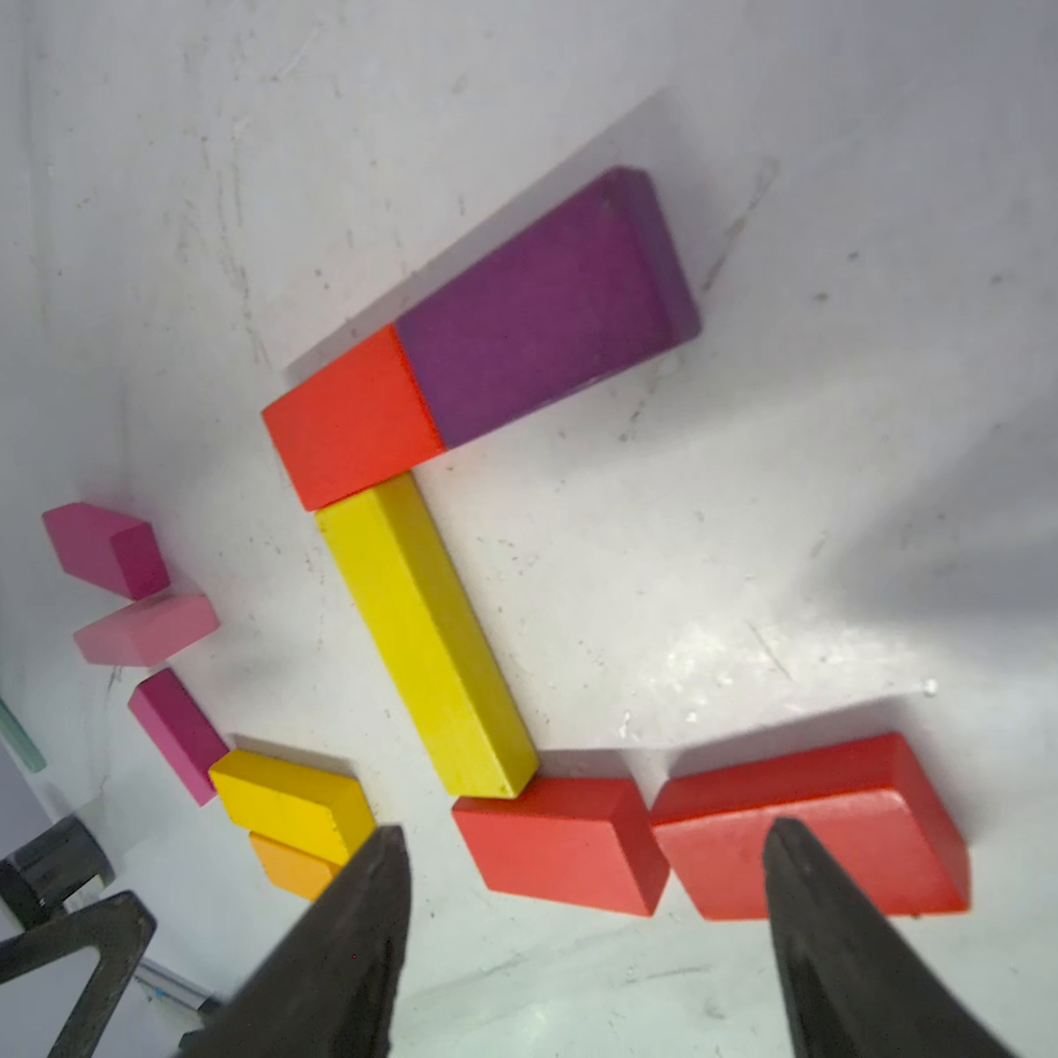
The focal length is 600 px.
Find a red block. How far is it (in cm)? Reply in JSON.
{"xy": [566, 843], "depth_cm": 16.1}
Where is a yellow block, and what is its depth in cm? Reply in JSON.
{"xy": [377, 526], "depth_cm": 15.4}
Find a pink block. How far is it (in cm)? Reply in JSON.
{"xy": [101, 541], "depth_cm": 24.0}
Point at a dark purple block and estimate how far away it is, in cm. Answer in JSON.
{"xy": [571, 302], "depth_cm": 10.7}
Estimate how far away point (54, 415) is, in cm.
25.7
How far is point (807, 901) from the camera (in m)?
0.08
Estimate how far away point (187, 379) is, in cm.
19.8
